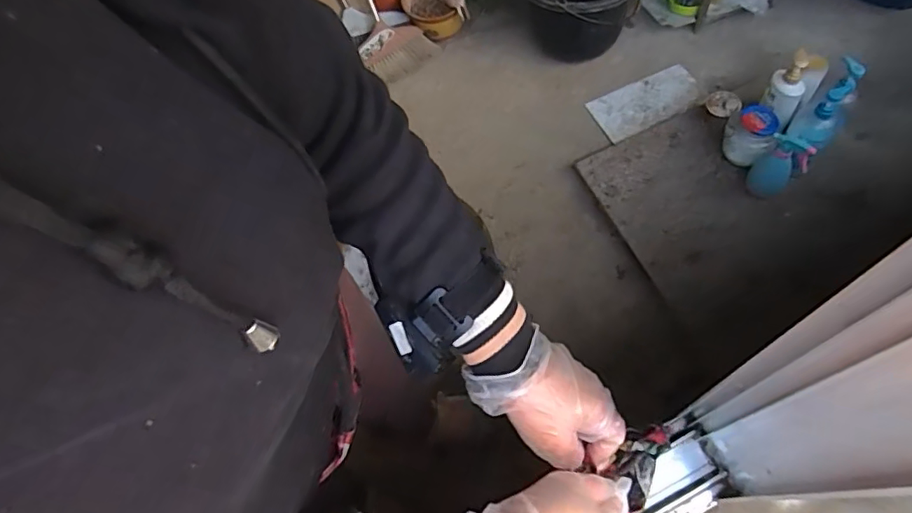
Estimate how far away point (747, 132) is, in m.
1.226
